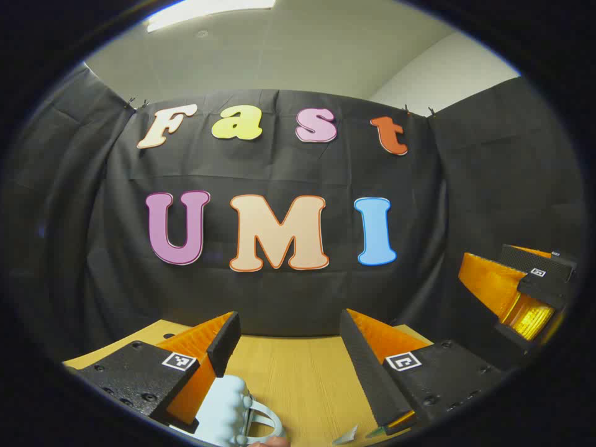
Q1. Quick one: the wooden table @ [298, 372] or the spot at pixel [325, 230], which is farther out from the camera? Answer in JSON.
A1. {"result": "spot at pixel [325, 230]"}

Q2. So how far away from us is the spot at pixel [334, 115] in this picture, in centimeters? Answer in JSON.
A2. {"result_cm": 75.8}

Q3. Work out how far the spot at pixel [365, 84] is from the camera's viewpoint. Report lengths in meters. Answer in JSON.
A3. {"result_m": 1.572}

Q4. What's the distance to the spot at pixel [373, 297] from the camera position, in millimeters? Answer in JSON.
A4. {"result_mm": 666}

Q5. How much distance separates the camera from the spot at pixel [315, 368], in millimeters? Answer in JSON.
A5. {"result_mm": 427}

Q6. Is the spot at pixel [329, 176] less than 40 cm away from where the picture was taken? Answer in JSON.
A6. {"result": false}

